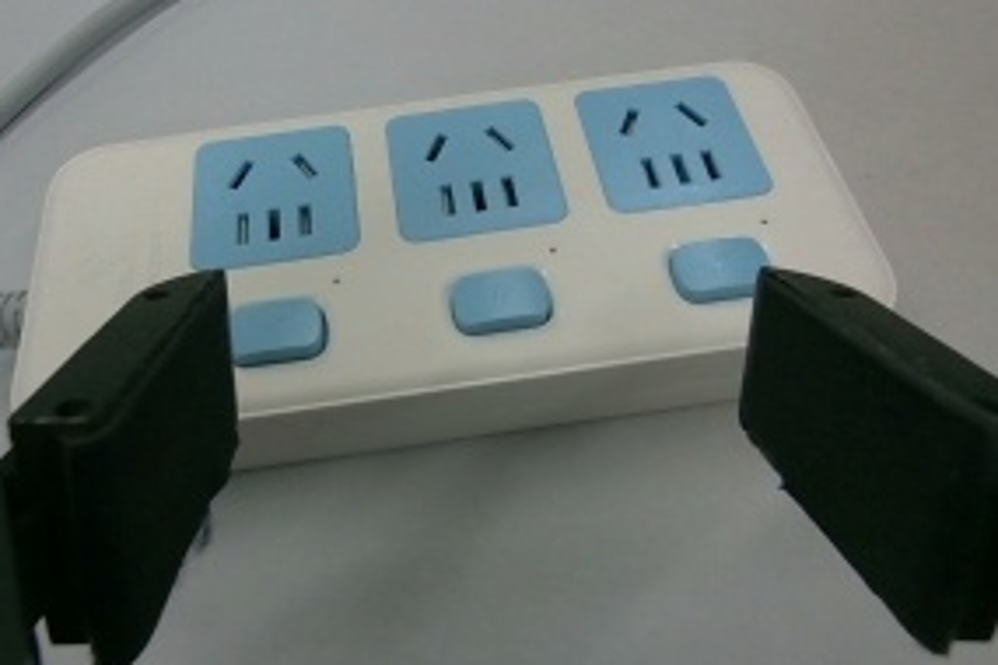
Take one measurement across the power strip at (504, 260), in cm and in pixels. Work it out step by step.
Actual span ≈ 16.6 cm
Edges: (26, 326), (858, 212)
Span in the image = sqrt((858 - 26)^2 + (326 - 212)^2) = 840 px
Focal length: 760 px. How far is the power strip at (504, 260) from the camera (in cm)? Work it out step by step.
Depth = focal length * actual span / span in the image = 760 * 16.6 / 840 = 15.0 cm
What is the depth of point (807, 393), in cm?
8.6
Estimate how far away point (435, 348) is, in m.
0.139
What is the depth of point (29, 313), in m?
0.149
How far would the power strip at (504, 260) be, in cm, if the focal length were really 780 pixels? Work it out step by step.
Depth = focal length * actual span / span in the image = 780 * 16.6 / 840 = 15.4 cm
